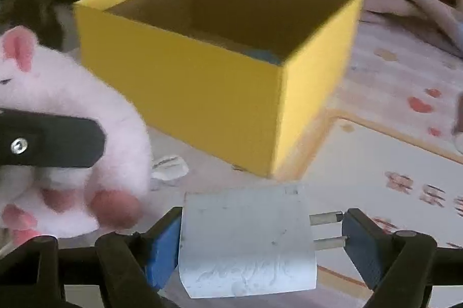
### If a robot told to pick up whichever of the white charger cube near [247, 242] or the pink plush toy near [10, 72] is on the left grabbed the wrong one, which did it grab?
the white charger cube

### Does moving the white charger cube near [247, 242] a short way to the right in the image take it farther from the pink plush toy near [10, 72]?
yes

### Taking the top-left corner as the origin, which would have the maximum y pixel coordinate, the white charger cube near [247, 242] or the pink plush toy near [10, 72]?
the white charger cube

